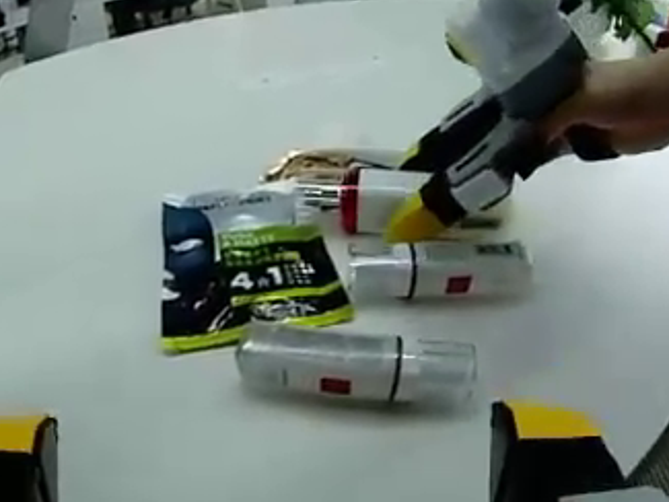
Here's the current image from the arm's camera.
How far does pixel 27,46 lie from the point of view of this shot?
Options: 1536 mm | 4978 mm | 3364 mm | 2273 mm
Answer: 1536 mm
I need to know: is pixel 175,196 nearer the camera than pixel 309,476 is?
Options: Yes | No
Answer: No
Range to pixel 58,264?
Options: 48 mm | 161 mm | 88 mm | 295 mm
Answer: 295 mm
Determine whether pixel 635,200 is positioned at a distance of less than 200 mm from the camera.
Options: Yes | No
Answer: No
How long would a straight line from pixel 309,476 to pixel 235,245 be?
Options: 62 mm | 175 mm | 293 mm | 104 mm
Answer: 175 mm
distance from camera to pixel 235,245?
Options: 310 mm | 200 mm
Answer: 310 mm
Could you tell me how far apart pixel 175,196 and pixel 58,264 really are?
Options: 229 mm | 118 mm
Answer: 118 mm
